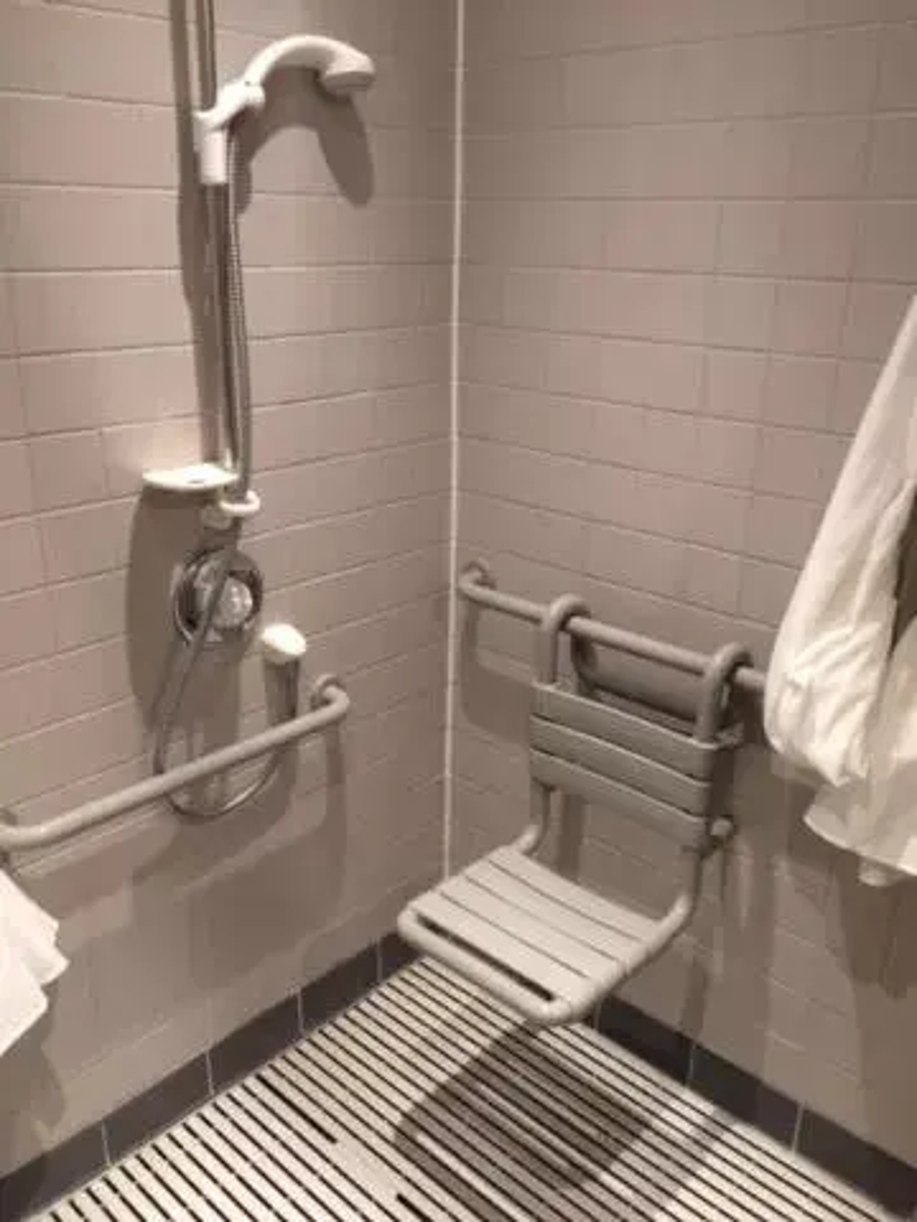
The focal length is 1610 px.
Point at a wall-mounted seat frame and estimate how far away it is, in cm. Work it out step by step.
Location: (597, 770)
Edges: (500, 999), (724, 647)
Apparent size = sqrt((724 - 500)^2 + (999 - 647)^2) = 417 px
Physical size: about 59.2 cm
Distance = focal length * physical size / apparent size = 1610 * 59.2 / 417 = 228.6 cm
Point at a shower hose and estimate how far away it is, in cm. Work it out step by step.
Location: (235, 495)
Edges: (199, 821), (235, 128)
Apparent size = sqrt((235 - 199)^2 + (821 - 128)^2) = 694 px
Physical size: about 91.8 cm
Distance = focal length * physical size / apparent size = 1610 * 91.8 / 694 = 213.0 cm
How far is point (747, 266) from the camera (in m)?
2.117
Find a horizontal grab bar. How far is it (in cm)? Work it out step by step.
Location: (597, 630)
Edges: (459, 581), (762, 688)
Apparent size = sqrt((762 - 459)^2 + (688 - 581)^2) = 321 px
Physical size: about 46.8 cm
Distance = focal length * physical size / apparent size = 1610 * 46.8 / 321 = 234.7 cm
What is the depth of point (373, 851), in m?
2.666
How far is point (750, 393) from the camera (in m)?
2.158
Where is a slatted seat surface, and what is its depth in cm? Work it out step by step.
Location: (531, 933)
Edges: (416, 899), (625, 963)
Apparent size = sqrt((625 - 416)^2 + (963 - 899)^2) = 219 px
Physical size: about 30.8 cm
Distance = focal length * physical size / apparent size = 1610 * 30.8 / 219 = 226.4 cm
